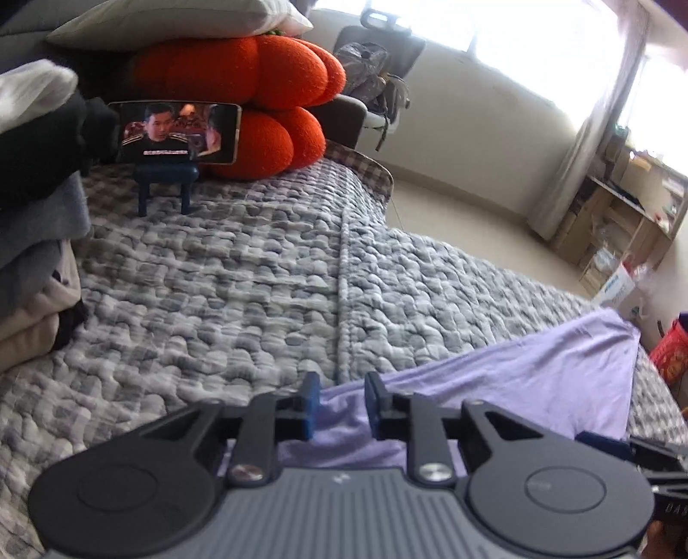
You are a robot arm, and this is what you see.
- I need to know: is pixel x=281, y=49 nearer the camera than the small blue stand @ x=167, y=173 is? Yes or no?
- No.
- Let me know the depth of pixel x=348, y=114. A rough figure will do.
- 0.63 m.
- Less than 1 m from the camera: is that where pixel x=446, y=135 is? Yes or no?
- No.
- Estimate the distance that separates pixel x=348, y=114 and the small blue stand @ x=167, y=173. A rough figure will do.
- 0.49 m.
- Next: pixel x=373, y=148 or pixel x=335, y=422, which is closer to the camera?
- Pixel x=335, y=422.
- please estimate depth for pixel x=443, y=151
A rough figure will do.
- 2.07 m.
- What's the range from the camera to pixel x=594, y=280? A rough figure will do.
- 1.71 m.
- Can you measure pixel x=594, y=280 to pixel x=373, y=148? A rough figure will do.
- 1.83 m.
